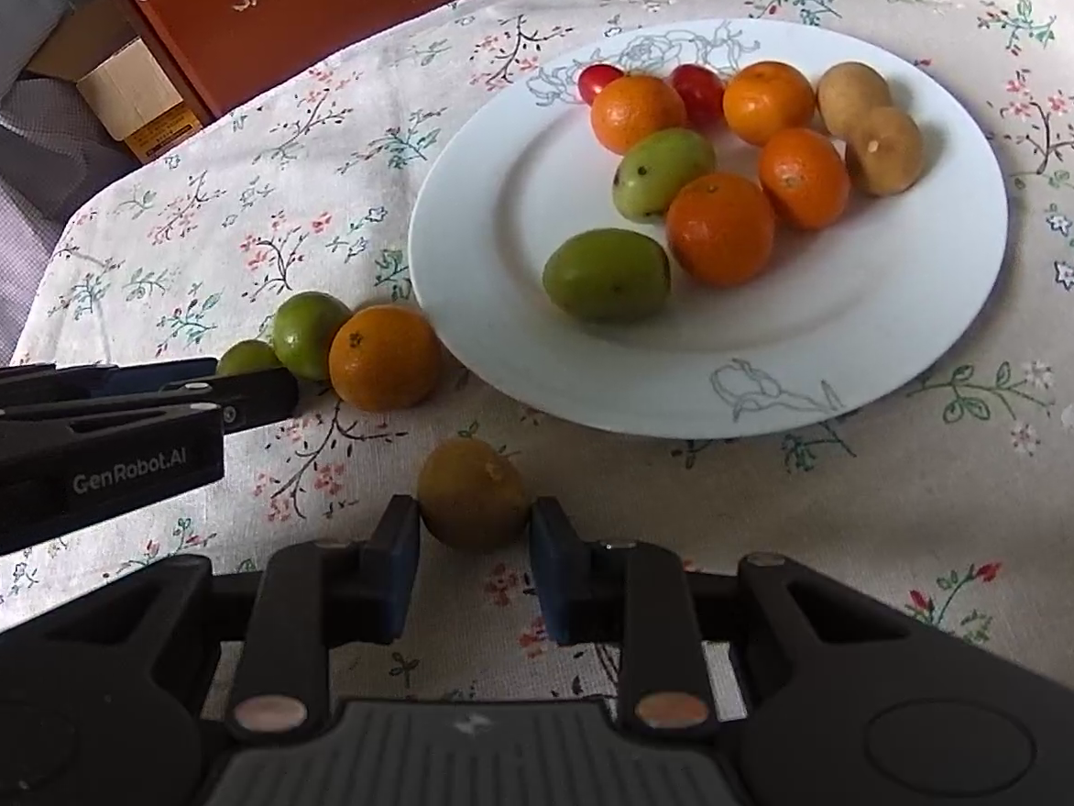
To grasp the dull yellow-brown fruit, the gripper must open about 1.0 inches.
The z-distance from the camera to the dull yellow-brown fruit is 5.5 inches.
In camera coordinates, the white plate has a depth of 5.9 inches.
